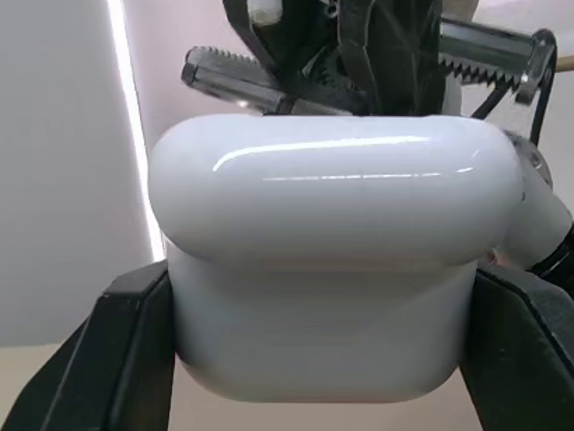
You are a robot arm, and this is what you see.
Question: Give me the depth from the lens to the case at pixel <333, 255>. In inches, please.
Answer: 2.9 in

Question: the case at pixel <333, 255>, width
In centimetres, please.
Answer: 4.4 cm

